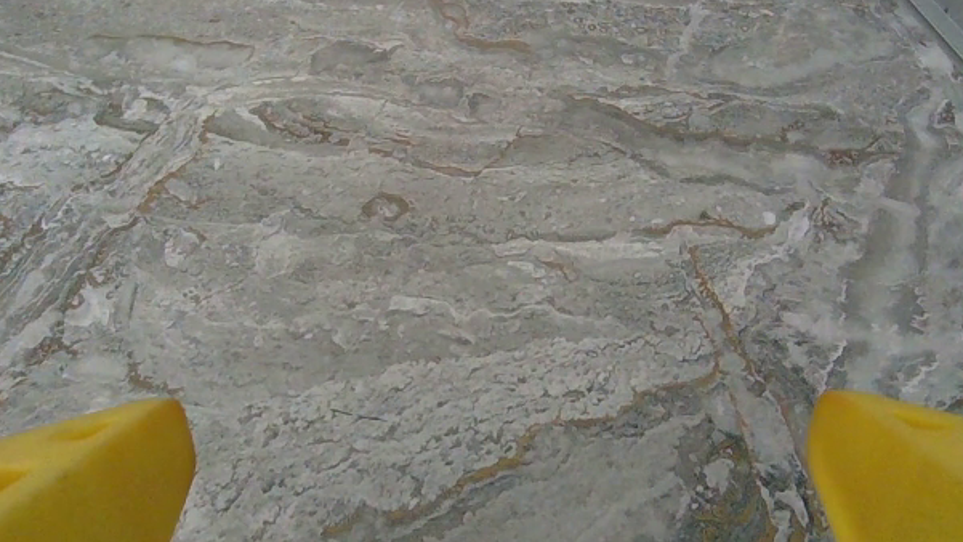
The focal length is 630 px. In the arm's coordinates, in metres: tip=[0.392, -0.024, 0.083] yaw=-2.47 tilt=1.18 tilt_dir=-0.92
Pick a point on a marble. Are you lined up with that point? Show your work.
Marble: pixel (499, 190)
Going straight down, the gripper lands at: (495, 538)
Error right in the picture ≈ 0.002 m
Error up in the picture ≈ 0.103 m
Picture right, in the arm's axes = (cos(yaw), sin(yaw)) = (cos(-2.47), sin(-2.47)) = (-0.783, -0.622)
Picture up, in the arm's axes = (-sin(yaw), cos(yaw)) = (0.622, -0.783)
Move = error right × picture right + error up × picture up = 0.002 × (-0.783, -0.622) + 0.103 × (0.622, -0.783) = (0.062, -0.082) m
New position = tip + move = (0.392, -0.024) + (0.062, -0.082) = (0.454, -0.106) m
Distance to move = √(0.062² + (-0.082)²) = 0.103 m
Lined up (within 0.02 m)? 0.103 ≥ 0.02, so no
